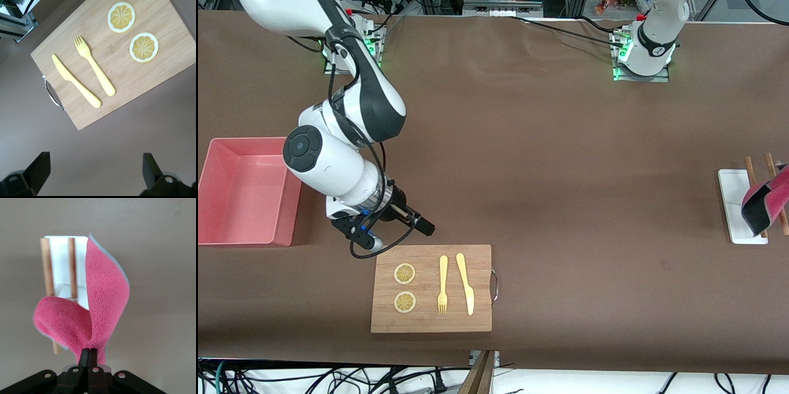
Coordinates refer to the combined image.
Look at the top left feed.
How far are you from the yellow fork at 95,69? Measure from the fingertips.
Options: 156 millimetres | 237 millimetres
237 millimetres
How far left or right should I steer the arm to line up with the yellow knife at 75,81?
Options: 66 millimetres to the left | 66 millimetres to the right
66 millimetres to the left
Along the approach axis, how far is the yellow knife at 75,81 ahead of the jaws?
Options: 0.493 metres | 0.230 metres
0.230 metres
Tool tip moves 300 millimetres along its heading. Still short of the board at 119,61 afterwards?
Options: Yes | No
No
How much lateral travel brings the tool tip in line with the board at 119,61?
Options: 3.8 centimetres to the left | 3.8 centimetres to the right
3.8 centimetres to the right
